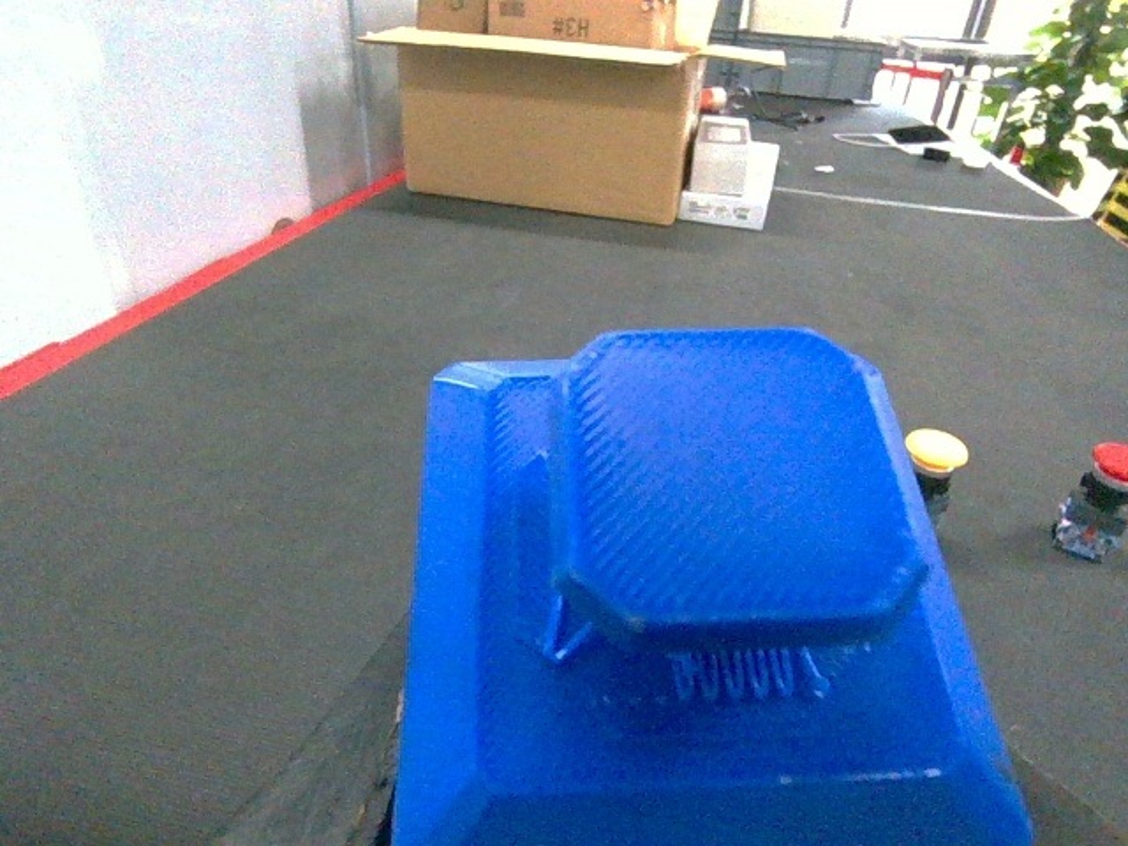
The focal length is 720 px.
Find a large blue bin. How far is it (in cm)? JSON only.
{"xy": [781, 591], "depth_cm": 5.8}
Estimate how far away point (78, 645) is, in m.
0.400
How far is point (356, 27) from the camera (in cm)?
114.7
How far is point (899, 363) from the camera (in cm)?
79.0
